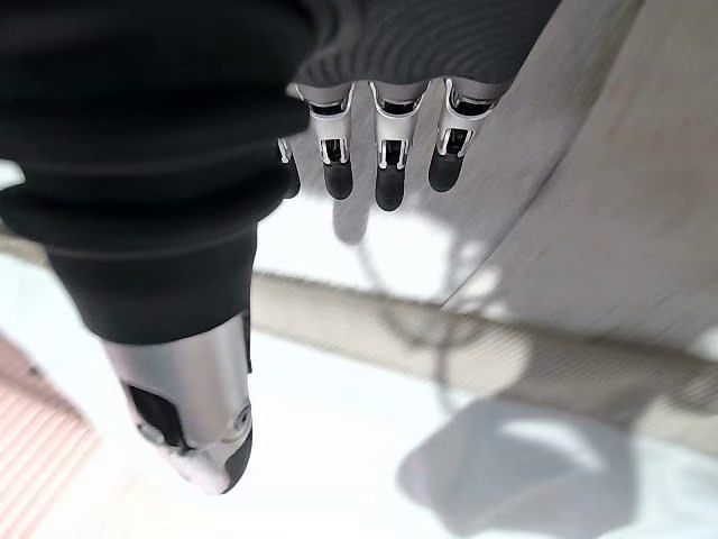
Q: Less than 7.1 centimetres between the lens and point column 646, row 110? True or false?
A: false
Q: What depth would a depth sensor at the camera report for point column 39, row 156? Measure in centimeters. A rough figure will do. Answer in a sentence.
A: I'd estimate 4 centimetres.
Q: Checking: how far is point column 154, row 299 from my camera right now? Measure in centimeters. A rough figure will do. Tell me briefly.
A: Maybe 6 centimetres.
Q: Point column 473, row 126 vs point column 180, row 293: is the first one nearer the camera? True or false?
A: false
